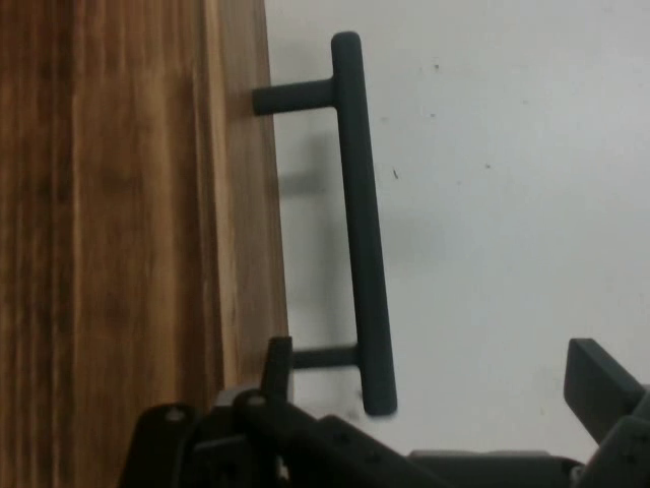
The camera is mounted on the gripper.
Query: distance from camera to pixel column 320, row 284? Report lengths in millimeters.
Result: 360mm
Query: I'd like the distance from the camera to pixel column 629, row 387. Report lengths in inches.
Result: 5.6in
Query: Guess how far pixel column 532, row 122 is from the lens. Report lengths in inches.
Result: 14.2in
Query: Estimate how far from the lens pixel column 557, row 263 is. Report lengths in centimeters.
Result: 34.3cm
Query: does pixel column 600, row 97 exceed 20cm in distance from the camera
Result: yes
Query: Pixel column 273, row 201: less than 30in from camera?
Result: yes
